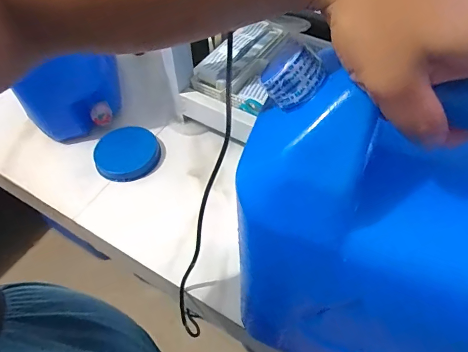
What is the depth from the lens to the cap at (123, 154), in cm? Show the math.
Edges: (93, 154), (161, 154)
Real size parallel to the image plane ≈ 13.0 cm
Apparent size = 161 − 93 = 68 px
Focal length ≈ 370 px
Depth = focal length × real size / apparent size = 370 × 13.0 / 68 = 70.7 cm
